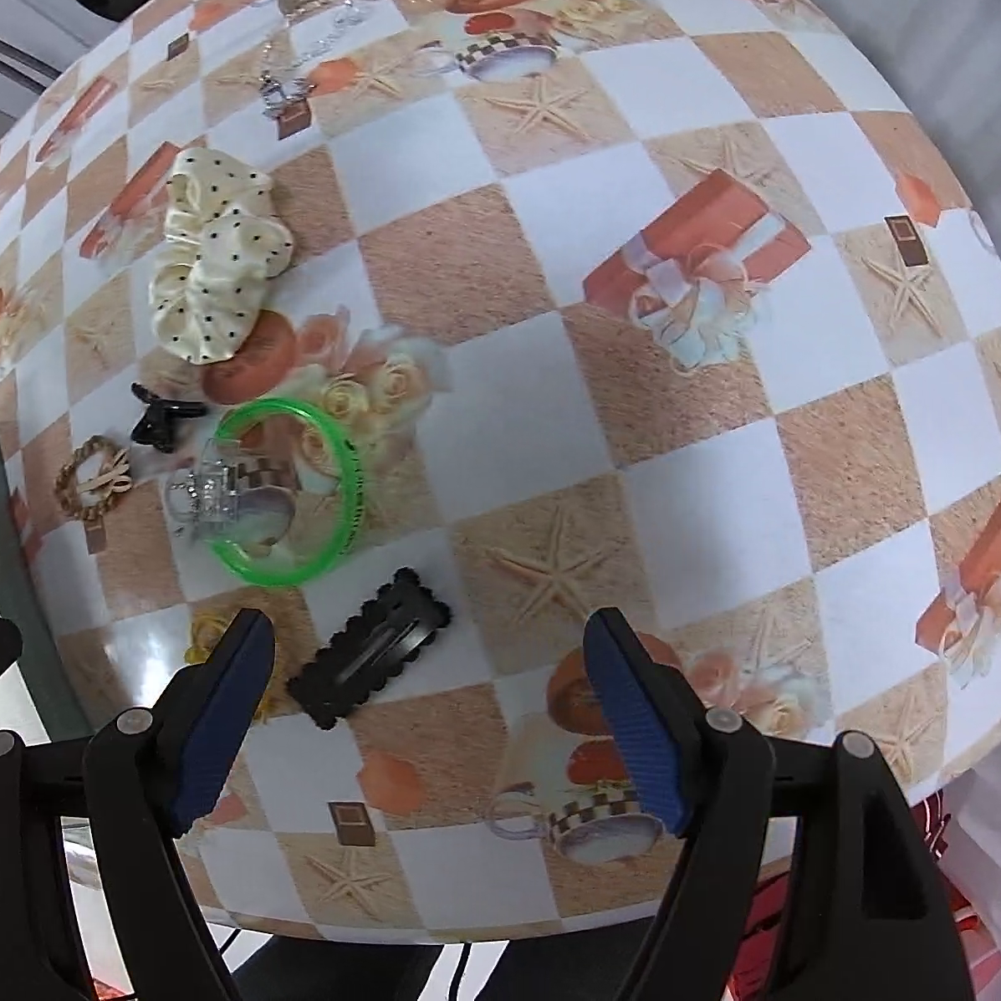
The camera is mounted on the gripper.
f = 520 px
Operator: Jaw opening for the black scalloped snap clip at (370, 657)? No need to be exact.
Robot: 29 mm.
Operator: Depth estimate for the cream dotted scrunchie at (214, 273), please. No need to be exact.
Robot: 181 mm.
